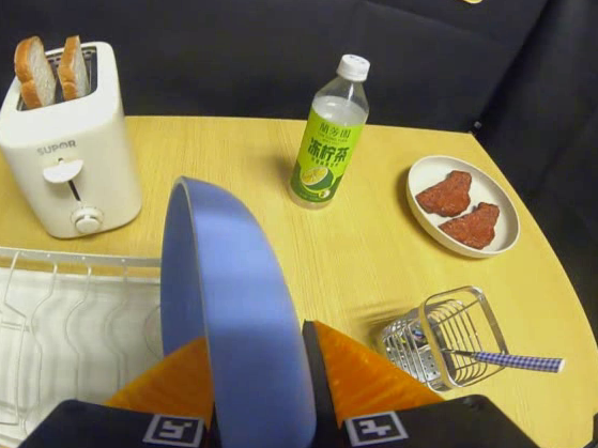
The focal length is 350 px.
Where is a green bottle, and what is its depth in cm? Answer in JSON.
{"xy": [339, 110], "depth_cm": 34.1}
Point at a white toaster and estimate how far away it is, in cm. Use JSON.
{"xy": [64, 139], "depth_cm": 25.2}
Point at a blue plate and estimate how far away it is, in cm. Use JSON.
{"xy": [259, 396], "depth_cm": 7.4}
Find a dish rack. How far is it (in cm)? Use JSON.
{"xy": [16, 329], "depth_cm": 24.3}
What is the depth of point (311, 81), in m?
0.637
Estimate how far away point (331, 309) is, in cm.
34.2
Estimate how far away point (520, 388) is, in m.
0.270
